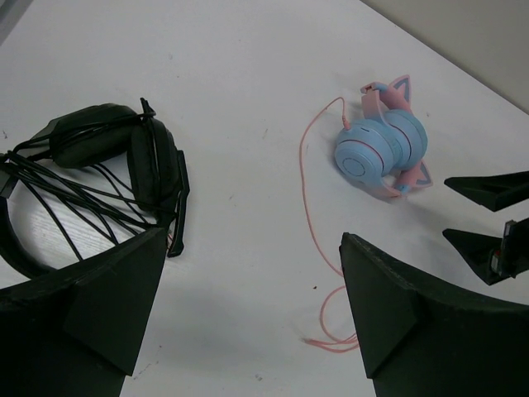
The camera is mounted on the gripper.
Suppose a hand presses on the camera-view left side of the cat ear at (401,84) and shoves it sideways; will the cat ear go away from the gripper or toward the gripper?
away from the gripper

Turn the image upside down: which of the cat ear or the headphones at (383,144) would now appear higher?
the headphones

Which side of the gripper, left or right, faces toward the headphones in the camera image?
right

